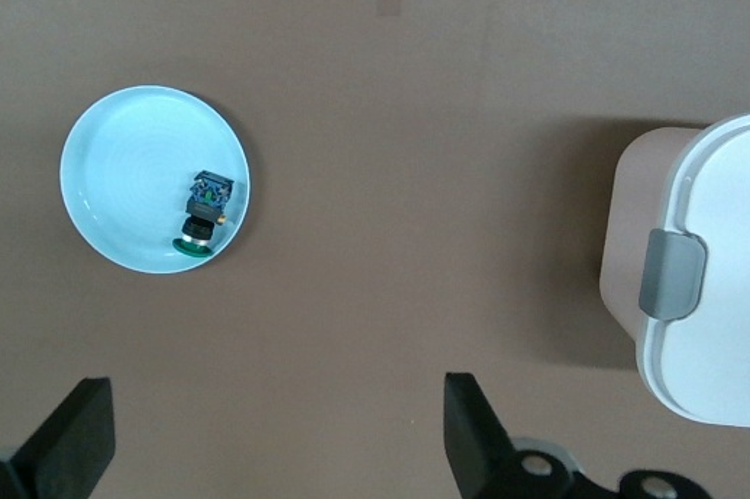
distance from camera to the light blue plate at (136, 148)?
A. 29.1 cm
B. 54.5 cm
B.
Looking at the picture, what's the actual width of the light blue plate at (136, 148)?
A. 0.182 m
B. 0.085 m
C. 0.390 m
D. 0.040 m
A.
